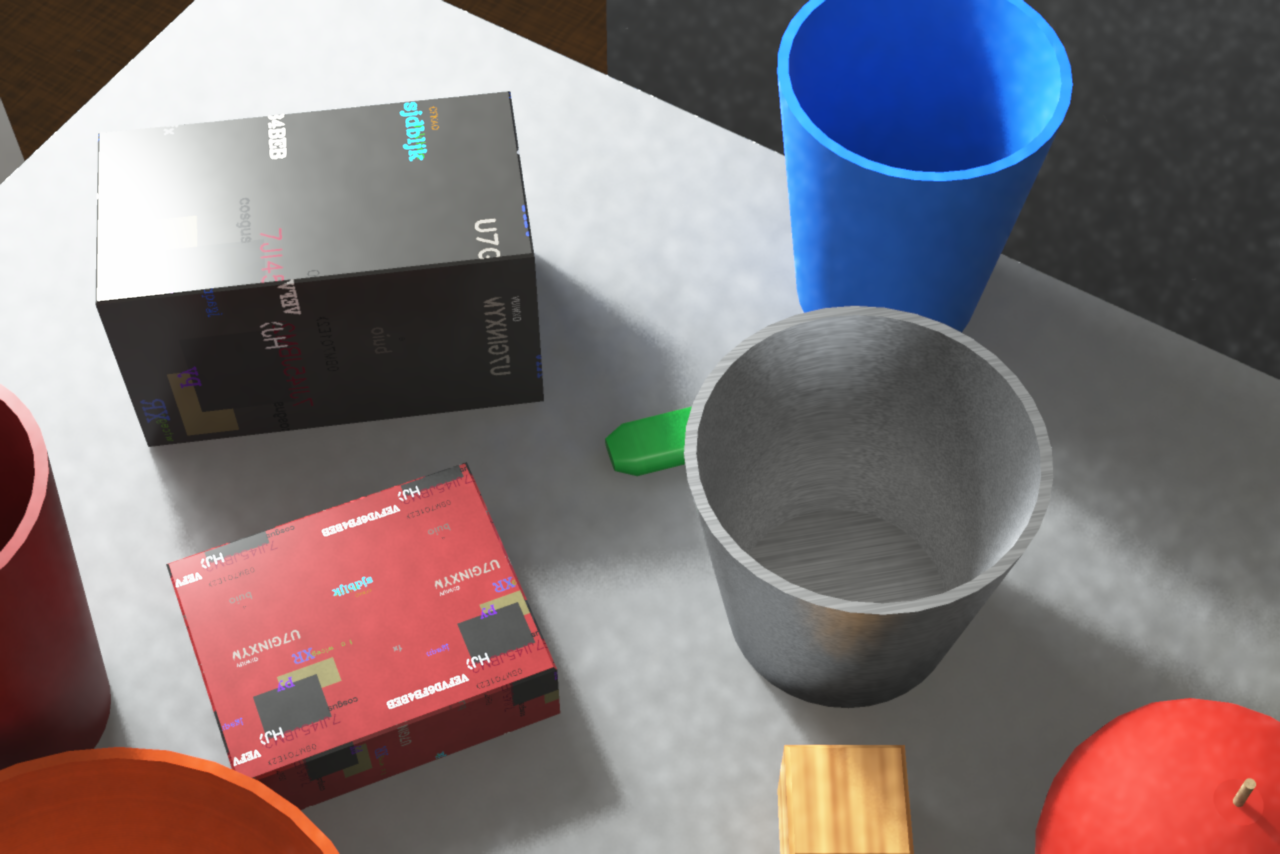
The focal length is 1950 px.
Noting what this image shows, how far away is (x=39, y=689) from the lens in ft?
1.56

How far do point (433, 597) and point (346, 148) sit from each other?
0.432ft

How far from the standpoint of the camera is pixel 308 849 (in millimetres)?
469

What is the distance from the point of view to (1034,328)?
0.61 metres

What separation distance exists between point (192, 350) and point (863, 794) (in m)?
0.22

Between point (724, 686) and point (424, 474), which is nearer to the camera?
point (724, 686)

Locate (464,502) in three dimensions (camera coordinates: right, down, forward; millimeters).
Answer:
(-48, 21, 538)

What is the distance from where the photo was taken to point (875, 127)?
59.7cm

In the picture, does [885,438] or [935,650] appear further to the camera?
[885,438]

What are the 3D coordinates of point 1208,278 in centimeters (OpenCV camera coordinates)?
(27.1, -7.1, 93.1)

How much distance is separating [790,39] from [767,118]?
48.4 centimetres

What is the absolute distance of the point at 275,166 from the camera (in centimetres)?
54.9

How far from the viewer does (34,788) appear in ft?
1.57

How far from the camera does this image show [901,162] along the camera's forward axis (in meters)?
0.61

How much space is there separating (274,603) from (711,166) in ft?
0.72

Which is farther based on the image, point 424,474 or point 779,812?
point 424,474

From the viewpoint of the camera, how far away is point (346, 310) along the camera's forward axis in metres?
0.54
